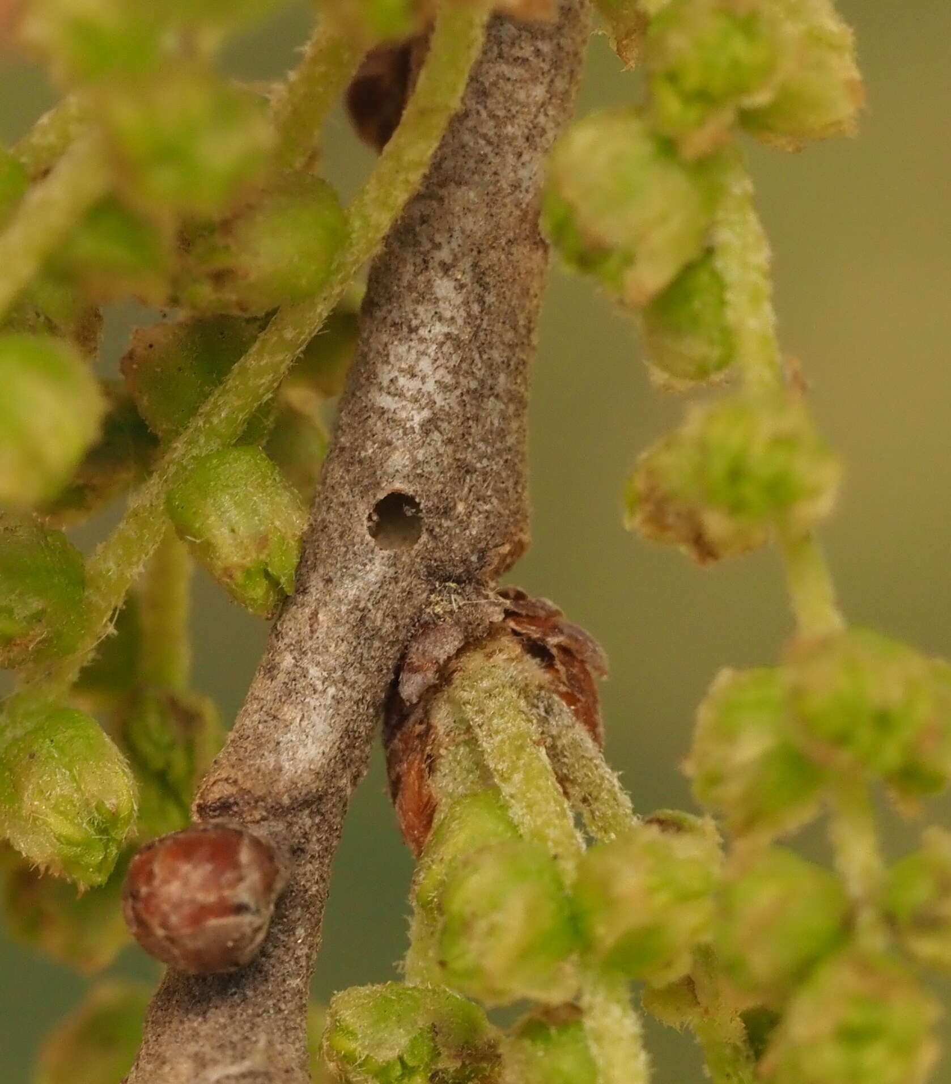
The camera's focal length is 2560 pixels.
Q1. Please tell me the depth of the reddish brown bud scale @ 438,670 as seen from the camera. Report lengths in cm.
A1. It's about 5 centimeters away.

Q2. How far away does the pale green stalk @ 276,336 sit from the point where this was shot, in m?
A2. Looks like 0.05 meters.

